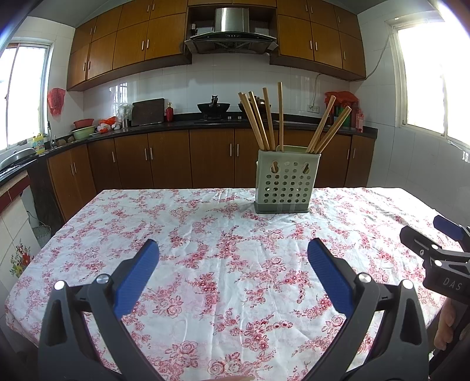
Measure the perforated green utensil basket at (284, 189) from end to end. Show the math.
Actual span ≈ 15.5 cm
Opposite edges: (285, 212), (289, 145)
Apparent span = √((289 - 285)² + (212 - 145)²) = 67 px
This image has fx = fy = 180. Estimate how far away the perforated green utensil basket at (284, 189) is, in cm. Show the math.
Distance = focal length × actual span / apparent span = 180 × 15.5 / 67 = 41.6 cm
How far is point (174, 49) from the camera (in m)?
1.25
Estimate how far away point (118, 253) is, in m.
0.26
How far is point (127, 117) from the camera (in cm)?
174.5
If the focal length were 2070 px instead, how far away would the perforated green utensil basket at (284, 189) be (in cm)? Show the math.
Distance = focal length × actual span / apparent span = 2070 × 15.5 / 67 = 478.9 cm
